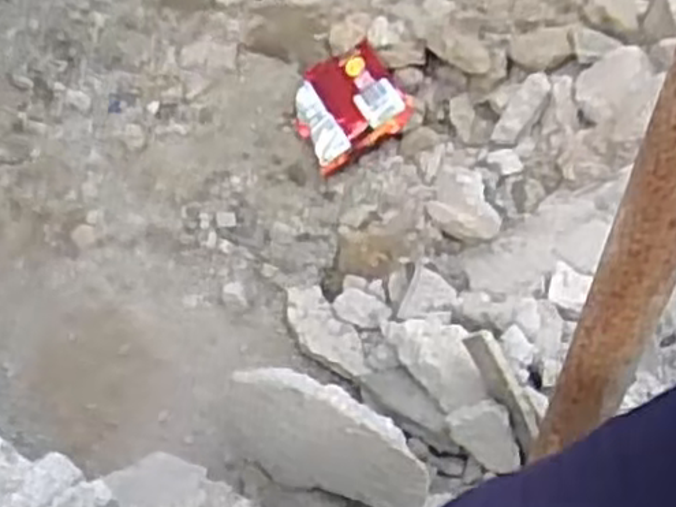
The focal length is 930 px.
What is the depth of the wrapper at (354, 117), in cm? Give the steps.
Edge pixels: (299, 134), (393, 77)
Actual size ≈ 13.0 cm
Apparent size = √((393 - 299)² + (134 - 77)²) = 110 px
Depth = focal length · actual size / apparent size = 930 · 13.0 / 110 = 109.9 cm
